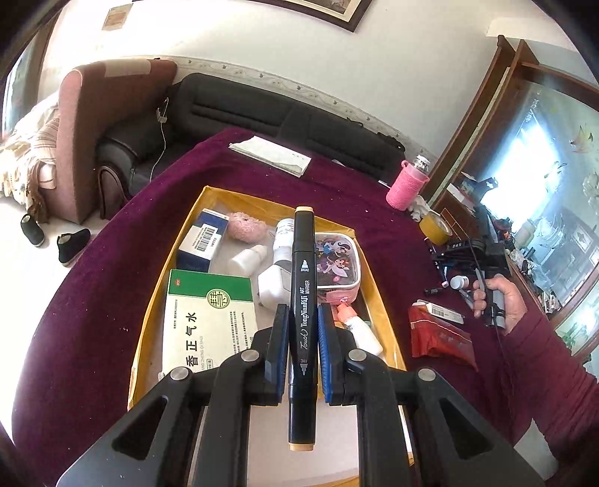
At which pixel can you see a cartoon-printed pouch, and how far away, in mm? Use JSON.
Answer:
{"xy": [339, 262], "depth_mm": 266}

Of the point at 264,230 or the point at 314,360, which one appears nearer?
the point at 314,360

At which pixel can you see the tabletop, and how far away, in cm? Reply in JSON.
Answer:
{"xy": [112, 262], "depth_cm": 17.1}

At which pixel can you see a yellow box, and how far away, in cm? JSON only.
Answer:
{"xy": [378, 300], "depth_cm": 24.7}

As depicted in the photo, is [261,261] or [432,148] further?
[432,148]

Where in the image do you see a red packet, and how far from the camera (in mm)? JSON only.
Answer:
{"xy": [438, 333], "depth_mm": 270}

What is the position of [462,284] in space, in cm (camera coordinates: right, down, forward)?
(37.7, 7.2, 43.5)

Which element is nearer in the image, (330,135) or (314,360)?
(314,360)

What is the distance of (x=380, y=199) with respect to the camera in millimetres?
642

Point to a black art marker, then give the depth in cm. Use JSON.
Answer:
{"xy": [302, 300], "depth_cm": 11.8}

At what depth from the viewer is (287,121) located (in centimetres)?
129.0

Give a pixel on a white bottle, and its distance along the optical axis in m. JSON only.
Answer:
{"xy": [247, 259], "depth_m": 0.227}

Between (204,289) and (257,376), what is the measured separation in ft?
0.353

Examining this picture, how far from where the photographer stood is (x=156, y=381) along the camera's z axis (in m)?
0.126

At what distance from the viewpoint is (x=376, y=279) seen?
34.3 centimetres

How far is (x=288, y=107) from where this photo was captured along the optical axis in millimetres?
1277

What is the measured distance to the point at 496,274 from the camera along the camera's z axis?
0.282 meters

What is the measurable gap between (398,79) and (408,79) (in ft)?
0.283

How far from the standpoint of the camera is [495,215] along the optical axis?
1.068m

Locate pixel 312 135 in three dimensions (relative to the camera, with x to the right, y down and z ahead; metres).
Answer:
(0.081, -0.772, 1.364)

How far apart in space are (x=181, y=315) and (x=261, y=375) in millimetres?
94

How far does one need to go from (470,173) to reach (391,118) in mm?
749

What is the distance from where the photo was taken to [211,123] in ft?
3.877
